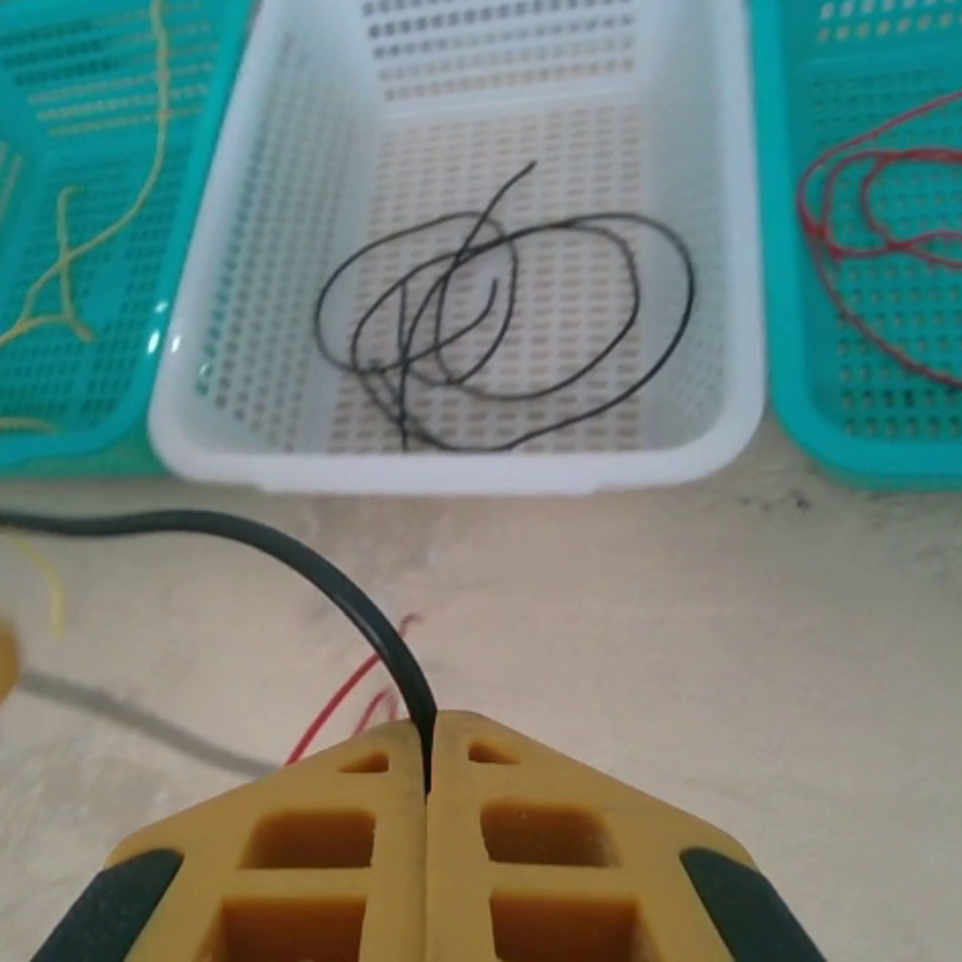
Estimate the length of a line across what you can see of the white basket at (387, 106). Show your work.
Actual span ≈ 26.5 cm
Edges: (194, 239), (757, 239)
Span in the image = 757 - 194 = 563 px
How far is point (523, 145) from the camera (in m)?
0.507
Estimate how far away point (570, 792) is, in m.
0.074
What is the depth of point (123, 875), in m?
0.061
